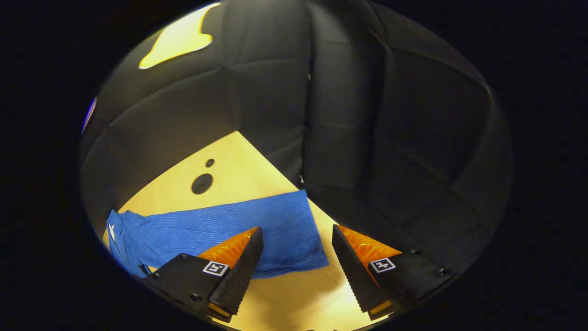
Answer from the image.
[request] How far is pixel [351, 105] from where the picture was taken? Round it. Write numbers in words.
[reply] forty-one centimetres
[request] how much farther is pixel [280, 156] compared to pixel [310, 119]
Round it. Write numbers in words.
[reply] ten centimetres
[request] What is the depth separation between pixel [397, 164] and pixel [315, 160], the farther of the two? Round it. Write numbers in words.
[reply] twenty-five centimetres
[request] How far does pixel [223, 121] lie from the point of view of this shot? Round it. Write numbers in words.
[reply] thirty-five centimetres
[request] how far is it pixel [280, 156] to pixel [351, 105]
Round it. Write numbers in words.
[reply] thirty-six centimetres
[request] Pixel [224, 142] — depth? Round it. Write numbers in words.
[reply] thirty-seven centimetres
